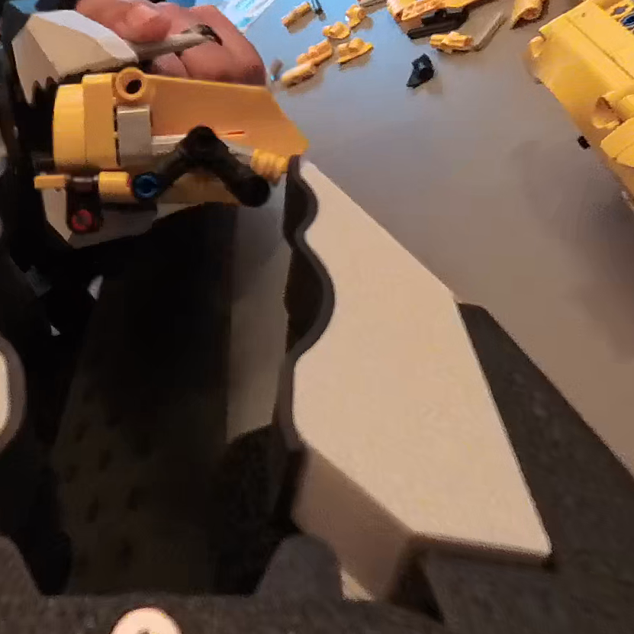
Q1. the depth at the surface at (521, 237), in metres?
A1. approximately 0.242 metres

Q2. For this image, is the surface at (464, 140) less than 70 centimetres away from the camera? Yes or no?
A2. yes

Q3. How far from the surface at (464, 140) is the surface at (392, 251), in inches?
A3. approximately 7.8 inches

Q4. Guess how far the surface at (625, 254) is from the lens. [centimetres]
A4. approximately 21.9 centimetres

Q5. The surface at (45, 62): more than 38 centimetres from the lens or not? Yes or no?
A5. no

